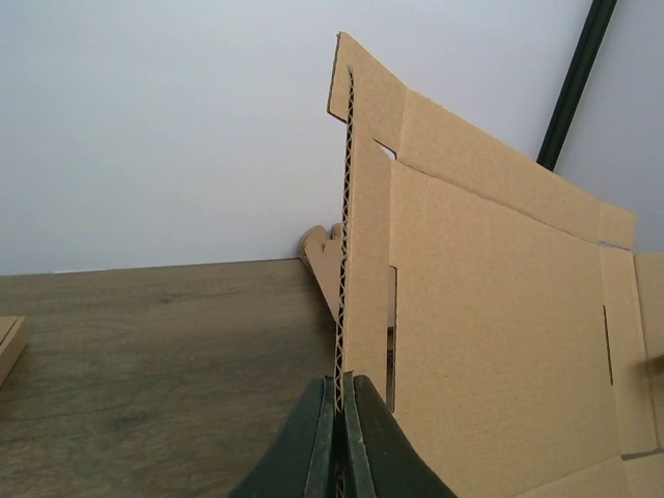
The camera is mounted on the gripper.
Input: From where this photo was taken, how far away is pixel 593,448? Give it in mm.
Output: 212 mm
Input: Work out how far pixel 572,241 is from pixel 130,173. Give it in mm.
Output: 535 mm
Input: Along the viewing direction, how far away is pixel 106,181? Give it in mm.
Output: 542 mm
Input: Out of pixel 258,411 and pixel 130,173, which one is the farther away?
Output: pixel 130,173
Input: I want to know how far pixel 257,425 is from the camera. Give it in mm.
Output: 357 mm
